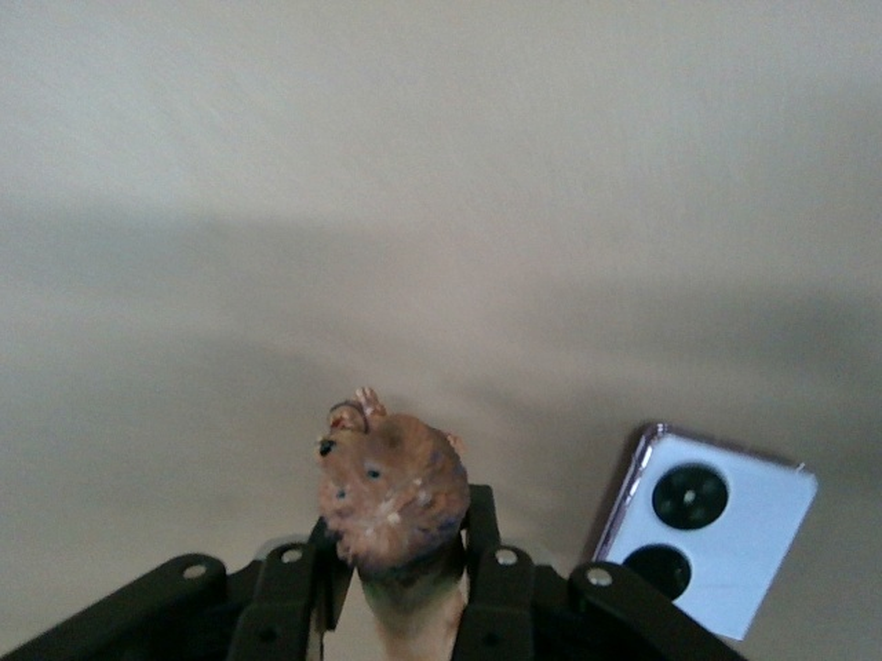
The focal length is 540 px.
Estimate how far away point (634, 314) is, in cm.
21.9
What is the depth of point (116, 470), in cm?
23.9
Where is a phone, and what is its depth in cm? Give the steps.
Pixel: (709, 512)
Opposite edges: (617, 493), (783, 558)
Size in pixels = sqrt((783 - 617)^2 + (558 - 493)^2) = 178 px
Real size ≈ 7.7 cm
Depth = focal length * real size / size in pixels = 540 * 7.7 / 178 = 23.4 cm
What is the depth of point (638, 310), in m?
0.22
